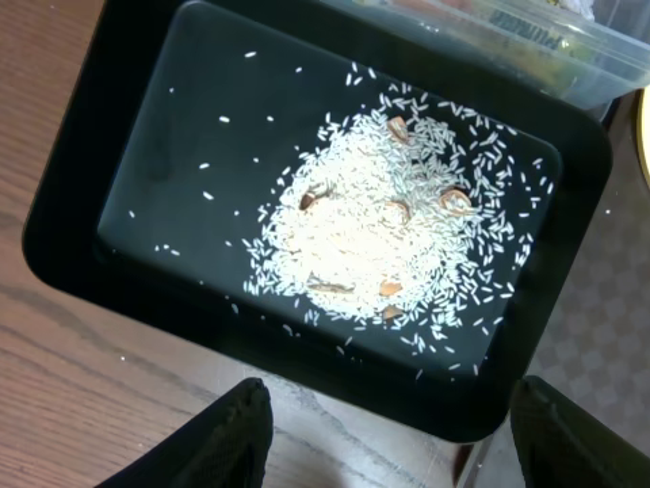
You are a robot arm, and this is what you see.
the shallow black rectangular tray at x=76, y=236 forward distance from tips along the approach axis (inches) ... 6.2
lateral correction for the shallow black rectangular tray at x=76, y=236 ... left
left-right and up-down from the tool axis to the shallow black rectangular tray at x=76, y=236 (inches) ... left by 7.1 and down by 1.3
